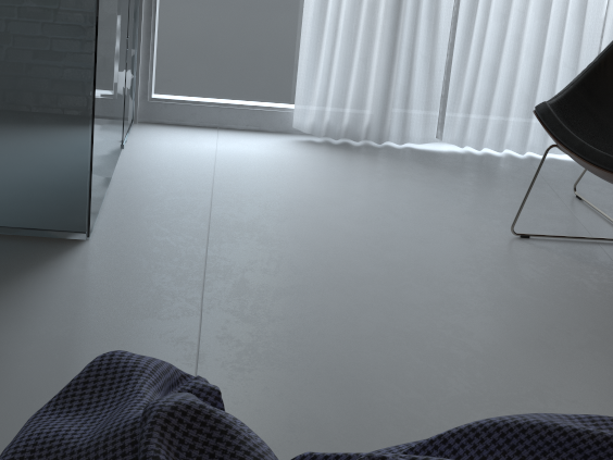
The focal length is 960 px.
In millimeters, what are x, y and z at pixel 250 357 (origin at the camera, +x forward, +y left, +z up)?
(2391, 137, -304)

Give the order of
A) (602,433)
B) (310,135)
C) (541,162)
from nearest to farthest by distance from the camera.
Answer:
(602,433) < (541,162) < (310,135)

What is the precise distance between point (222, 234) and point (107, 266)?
0.43 meters

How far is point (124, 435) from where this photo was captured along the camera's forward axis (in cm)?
101

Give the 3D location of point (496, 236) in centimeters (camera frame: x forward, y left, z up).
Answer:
(325, -63, -2)

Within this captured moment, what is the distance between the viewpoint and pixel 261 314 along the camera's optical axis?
2.59 metres

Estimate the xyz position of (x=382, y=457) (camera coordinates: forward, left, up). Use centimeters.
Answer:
(100, -7, -22)

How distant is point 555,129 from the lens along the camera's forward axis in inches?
119

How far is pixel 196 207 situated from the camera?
321cm

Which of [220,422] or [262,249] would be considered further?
[262,249]

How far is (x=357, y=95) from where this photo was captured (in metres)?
3.94

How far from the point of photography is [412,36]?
3.83 meters

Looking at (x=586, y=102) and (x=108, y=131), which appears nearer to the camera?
(x=108, y=131)

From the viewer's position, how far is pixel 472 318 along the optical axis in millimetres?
2699

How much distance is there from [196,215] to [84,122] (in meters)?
0.56

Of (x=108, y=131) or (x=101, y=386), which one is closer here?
(x=101, y=386)

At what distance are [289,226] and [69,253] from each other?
728 millimetres

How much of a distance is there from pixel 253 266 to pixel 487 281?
0.69 metres

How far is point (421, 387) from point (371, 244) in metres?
0.80

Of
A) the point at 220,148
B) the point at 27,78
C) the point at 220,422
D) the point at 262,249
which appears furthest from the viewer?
the point at 220,148

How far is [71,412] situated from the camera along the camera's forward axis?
113 centimetres

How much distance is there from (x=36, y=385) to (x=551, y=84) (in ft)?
8.44

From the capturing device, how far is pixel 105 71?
292 cm
